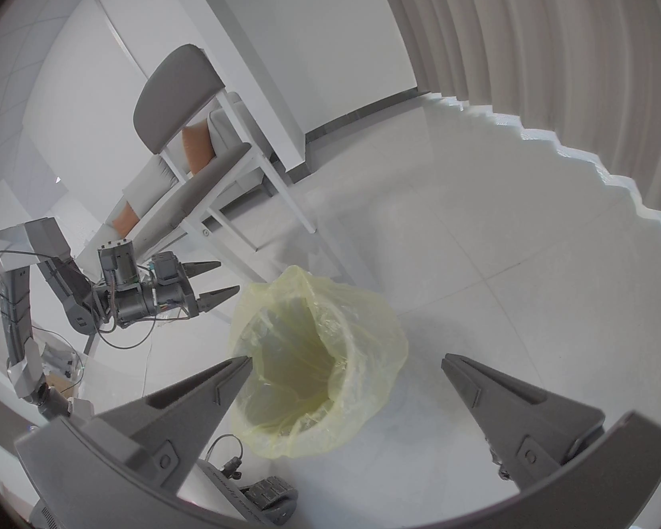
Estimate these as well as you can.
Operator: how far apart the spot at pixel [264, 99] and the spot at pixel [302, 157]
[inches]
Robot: Roughly 15.9 in in a straight line.
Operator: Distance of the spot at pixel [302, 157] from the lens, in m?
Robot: Its depth is about 1.170 m.
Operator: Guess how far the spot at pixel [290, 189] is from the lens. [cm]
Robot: Depth: 124.6 cm.
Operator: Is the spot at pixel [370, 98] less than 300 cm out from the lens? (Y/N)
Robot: Y
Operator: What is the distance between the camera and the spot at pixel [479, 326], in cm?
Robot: That's 37.5 cm.
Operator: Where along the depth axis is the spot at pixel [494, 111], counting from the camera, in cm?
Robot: Somewhere near 76.7 cm.
